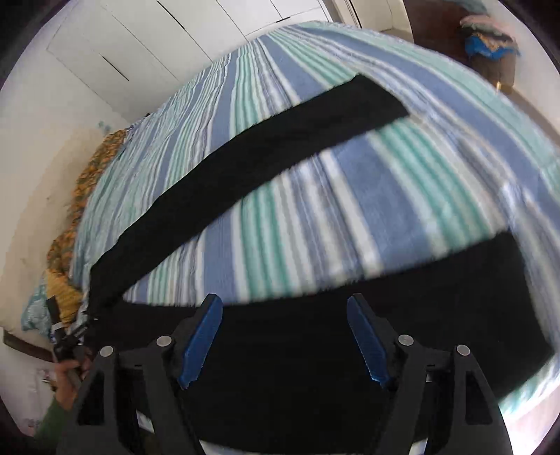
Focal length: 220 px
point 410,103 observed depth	0.221 m
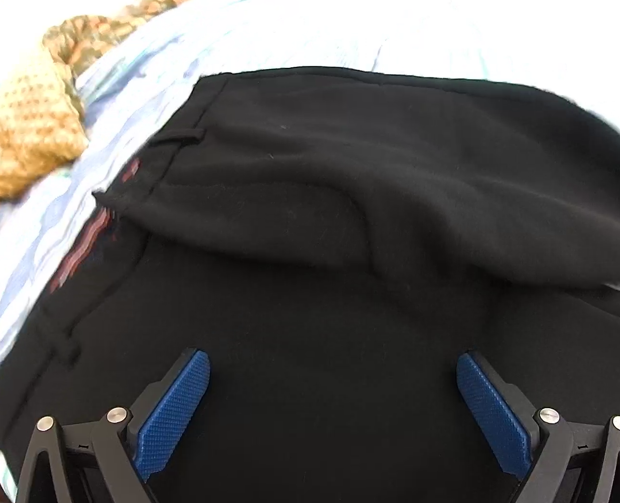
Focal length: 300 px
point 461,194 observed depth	0.113 m
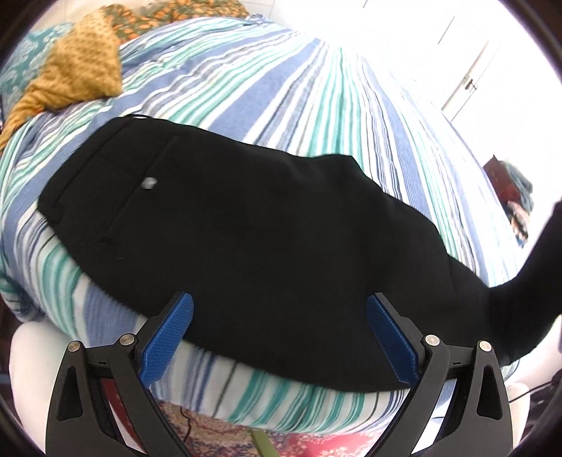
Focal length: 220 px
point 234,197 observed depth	0.183 m
